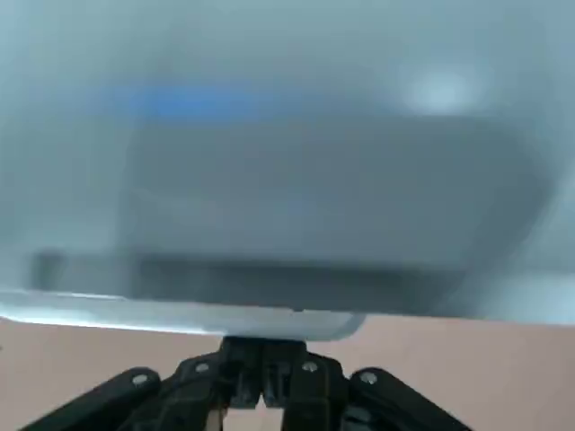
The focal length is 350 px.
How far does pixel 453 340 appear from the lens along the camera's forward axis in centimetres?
39.4

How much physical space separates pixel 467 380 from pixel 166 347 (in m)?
0.365

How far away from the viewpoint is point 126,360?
0.447 meters

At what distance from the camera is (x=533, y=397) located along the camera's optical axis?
39.4 cm

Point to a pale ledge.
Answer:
[180, 315]

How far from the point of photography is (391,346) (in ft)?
1.323

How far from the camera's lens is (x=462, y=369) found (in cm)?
39.8

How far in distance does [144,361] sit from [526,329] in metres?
0.458

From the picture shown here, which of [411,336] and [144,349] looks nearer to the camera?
[411,336]

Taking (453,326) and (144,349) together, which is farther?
(144,349)

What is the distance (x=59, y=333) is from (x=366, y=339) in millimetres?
395

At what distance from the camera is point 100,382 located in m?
0.457

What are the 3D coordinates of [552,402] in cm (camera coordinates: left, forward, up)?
(-29.8, 39.3, -20.9)

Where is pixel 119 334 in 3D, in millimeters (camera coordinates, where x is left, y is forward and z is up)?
(218, 442, -148)

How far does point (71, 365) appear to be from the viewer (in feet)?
1.503

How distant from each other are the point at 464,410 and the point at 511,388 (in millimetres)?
60

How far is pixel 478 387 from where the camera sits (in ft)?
1.311
